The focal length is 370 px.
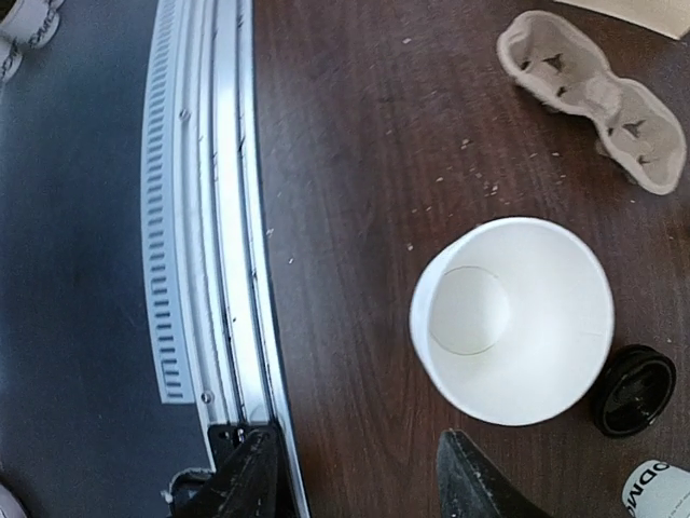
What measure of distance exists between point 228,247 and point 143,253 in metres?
0.09

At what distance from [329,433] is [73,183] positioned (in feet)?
1.26

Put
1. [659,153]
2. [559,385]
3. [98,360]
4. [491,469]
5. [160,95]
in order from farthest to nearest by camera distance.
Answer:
[160,95] > [98,360] > [659,153] > [559,385] > [491,469]

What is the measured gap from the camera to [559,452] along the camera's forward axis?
0.893 feet

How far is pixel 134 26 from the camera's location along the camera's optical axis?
0.35 m

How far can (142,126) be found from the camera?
33.0cm

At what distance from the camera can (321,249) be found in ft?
1.00

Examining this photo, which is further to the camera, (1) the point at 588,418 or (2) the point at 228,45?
(2) the point at 228,45

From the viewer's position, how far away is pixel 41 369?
31.6 centimetres

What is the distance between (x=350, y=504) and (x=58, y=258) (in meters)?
0.40

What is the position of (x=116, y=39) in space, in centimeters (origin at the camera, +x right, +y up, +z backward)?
(-30.3, 28.2, -35.0)

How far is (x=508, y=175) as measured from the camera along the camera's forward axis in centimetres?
29.9

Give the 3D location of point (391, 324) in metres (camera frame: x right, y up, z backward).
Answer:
(0.034, -0.056, -0.296)

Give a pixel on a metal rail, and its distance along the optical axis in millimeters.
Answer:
(216, 216), 316 millimeters

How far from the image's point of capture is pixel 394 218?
0.996 ft

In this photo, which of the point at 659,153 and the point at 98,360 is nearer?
the point at 659,153

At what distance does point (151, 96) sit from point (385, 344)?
35.1 cm

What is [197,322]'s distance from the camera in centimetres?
30.7
